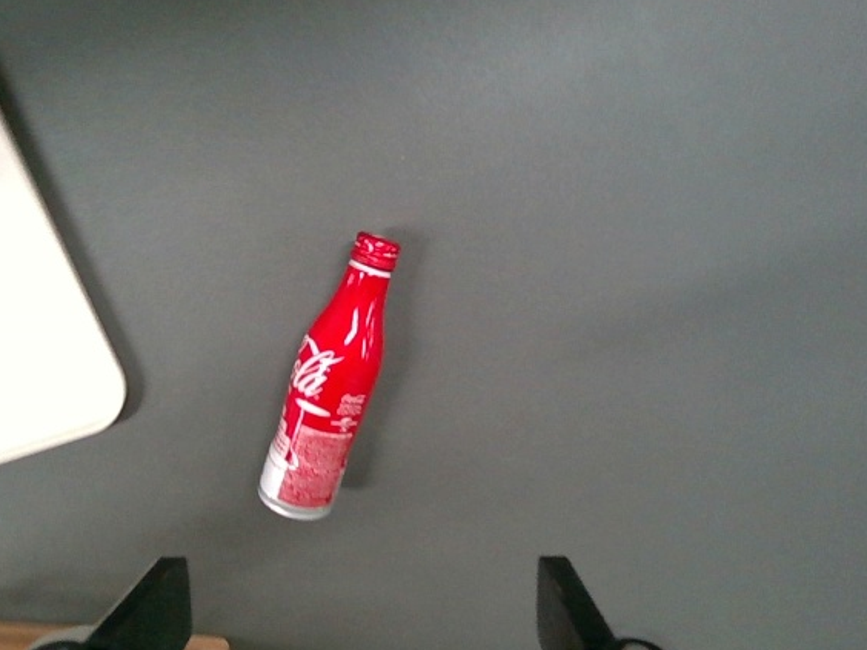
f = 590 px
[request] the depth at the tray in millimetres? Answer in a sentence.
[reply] I'd estimate 390 millimeters.
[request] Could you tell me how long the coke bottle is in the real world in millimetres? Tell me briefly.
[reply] 186 millimeters.
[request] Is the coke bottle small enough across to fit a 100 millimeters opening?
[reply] yes
